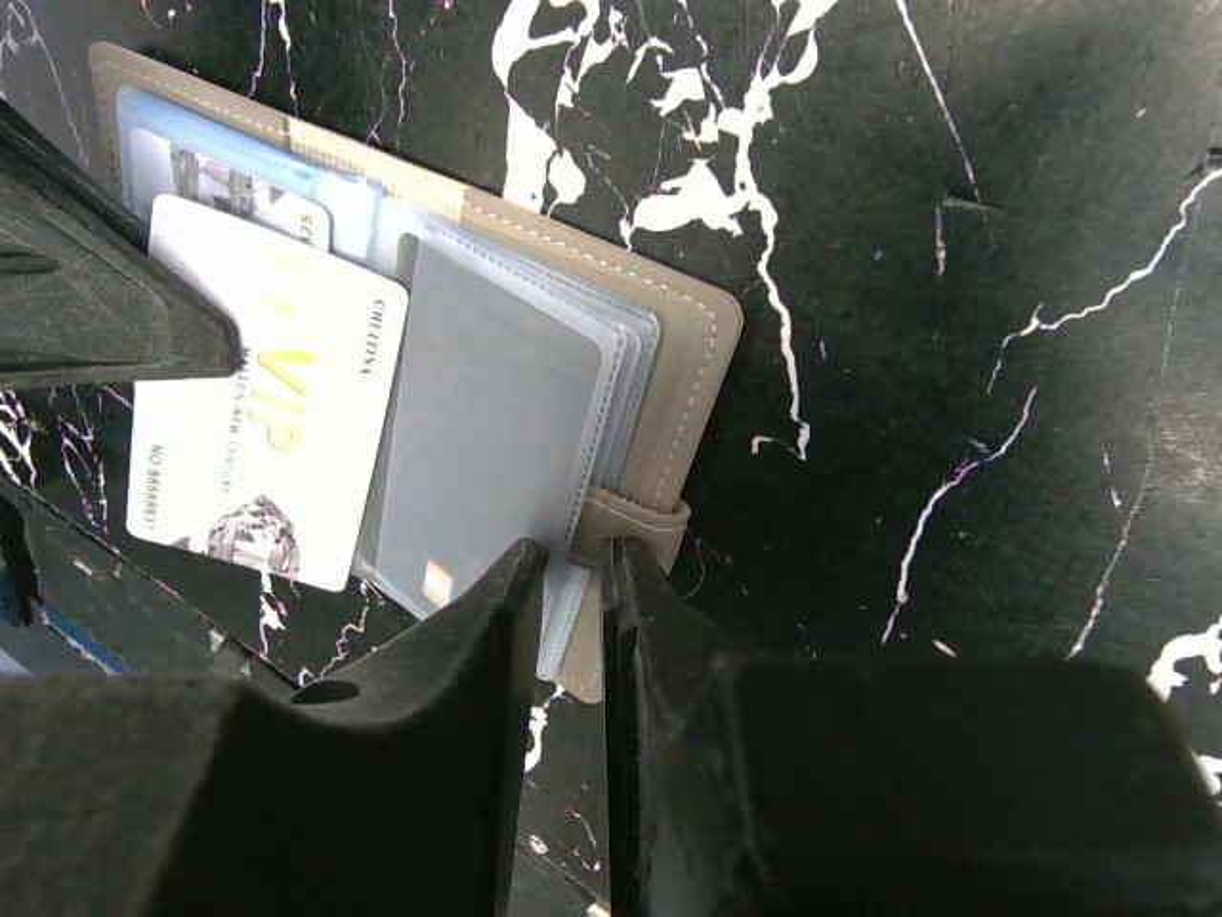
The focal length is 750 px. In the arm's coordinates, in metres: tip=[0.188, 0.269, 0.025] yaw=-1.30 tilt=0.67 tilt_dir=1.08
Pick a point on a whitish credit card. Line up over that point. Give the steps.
Whitish credit card: at (184, 172)
Spot straight below the gripper: (572, 549)
Gap right in the picture ≈ -0.091 m
Gap up in the picture ≈ 0.067 m
Picture right, in the arm's axes = (cos(yaw), sin(yaw)) = (cos(-1.30), sin(-1.30)) = (0.267, -0.964)
Picture up, in the arm's axes = (-sin(yaw), cos(yaw)) = (0.964, 0.267)
Move = gap right × picture right + gap up × picture up = -0.091 × (0.267, -0.964) + 0.067 × (0.964, 0.267) = (0.040, 0.106) m
New position = tip + move = (0.188, 0.269) + (0.040, 0.106) = (0.228, 0.375) m
Distance to move = √(0.040² + 0.106²) = 0.113 m
Lined up to begin with (within 0.02 m)? 0.113 ≥ 0.02, so no
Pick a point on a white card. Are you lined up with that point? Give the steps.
White card: at (252, 463)
Spot straight below the gripper: (572, 549)
Gap right in the picture ≈ -0.083 m
Gap up in the picture ≈ 0.003 m
Picture right, in the arm's axes = (cos(yaw), sin(yaw)) = (cos(-1.30), sin(-1.30)) = (0.267, -0.964)
Picture up, in the arm's axes = (-sin(yaw), cos(yaw)) = (0.964, 0.267)
Move = gap right × picture right + gap up × picture up = -0.083 × (0.267, -0.964) + 0.003 × (0.964, 0.267) = (-0.019, 0.081) m
New position = tip + move = (0.188, 0.269) + (-0.019, 0.081) = (0.169, 0.350) m
Distance to move = √((-0.019)² + 0.081²) = 0.083 m
Lined up (within 0.02 m)? 0.083 ≥ 0.02, so no
